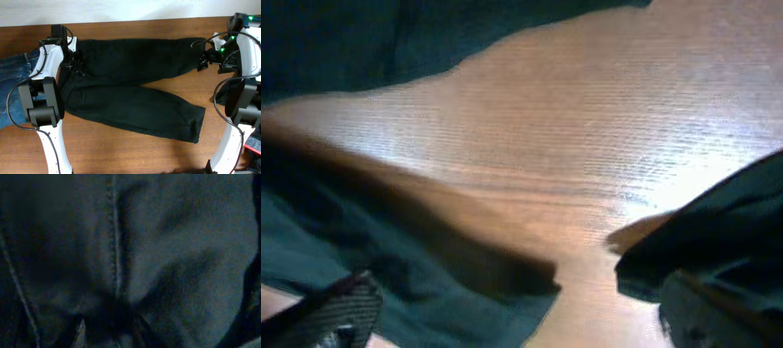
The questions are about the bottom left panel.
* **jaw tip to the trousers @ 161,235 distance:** 2.0 inches
